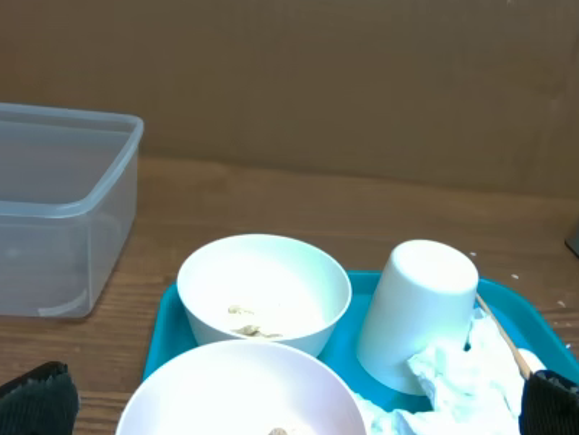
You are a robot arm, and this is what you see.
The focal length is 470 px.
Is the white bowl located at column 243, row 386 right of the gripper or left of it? Left
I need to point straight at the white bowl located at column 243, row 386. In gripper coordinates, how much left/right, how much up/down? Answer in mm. Left 30 millimetres, down 118 millimetres
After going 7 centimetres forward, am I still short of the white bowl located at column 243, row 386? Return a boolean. True
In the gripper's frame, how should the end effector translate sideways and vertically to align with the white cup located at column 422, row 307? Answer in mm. Right 75 millimetres, down 99 millimetres
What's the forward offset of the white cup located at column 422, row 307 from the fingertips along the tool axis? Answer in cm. About 16.3 centimetres
